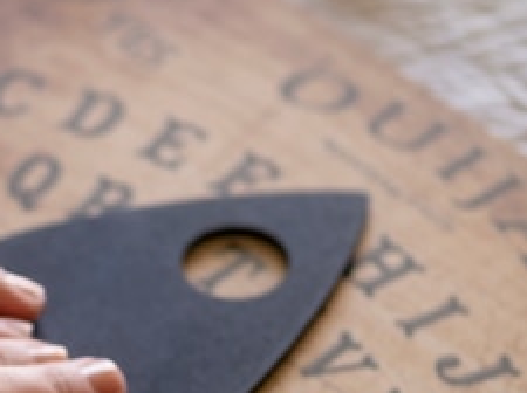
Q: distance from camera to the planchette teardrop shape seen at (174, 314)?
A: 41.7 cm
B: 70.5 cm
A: B: 70.5 cm
